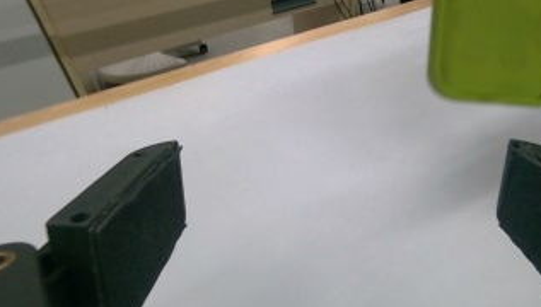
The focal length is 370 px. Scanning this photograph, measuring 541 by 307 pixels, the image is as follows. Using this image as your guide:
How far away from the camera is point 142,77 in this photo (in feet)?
6.139

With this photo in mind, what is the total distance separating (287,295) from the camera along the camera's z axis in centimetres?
19.4

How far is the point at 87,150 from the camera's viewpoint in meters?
0.343

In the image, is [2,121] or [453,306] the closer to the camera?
[453,306]

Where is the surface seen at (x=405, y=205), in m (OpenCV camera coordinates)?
(0.085, 0.033, 0.228)

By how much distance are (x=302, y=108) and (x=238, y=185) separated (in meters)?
0.112

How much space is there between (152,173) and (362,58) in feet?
1.225

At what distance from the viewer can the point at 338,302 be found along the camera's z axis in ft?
0.608

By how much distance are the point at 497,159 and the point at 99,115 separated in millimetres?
371

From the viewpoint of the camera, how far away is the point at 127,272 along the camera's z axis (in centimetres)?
7.3

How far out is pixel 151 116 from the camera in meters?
0.379

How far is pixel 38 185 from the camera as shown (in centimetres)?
31.3

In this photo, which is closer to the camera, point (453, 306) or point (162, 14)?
point (453, 306)

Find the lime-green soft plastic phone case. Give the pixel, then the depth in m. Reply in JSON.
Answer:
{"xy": [500, 12], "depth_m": 0.205}

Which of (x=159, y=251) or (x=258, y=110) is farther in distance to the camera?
(x=258, y=110)

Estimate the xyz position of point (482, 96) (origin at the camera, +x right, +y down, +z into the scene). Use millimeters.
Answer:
(122, -33, 202)

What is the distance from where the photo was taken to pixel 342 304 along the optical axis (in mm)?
185

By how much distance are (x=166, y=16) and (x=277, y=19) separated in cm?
45.2
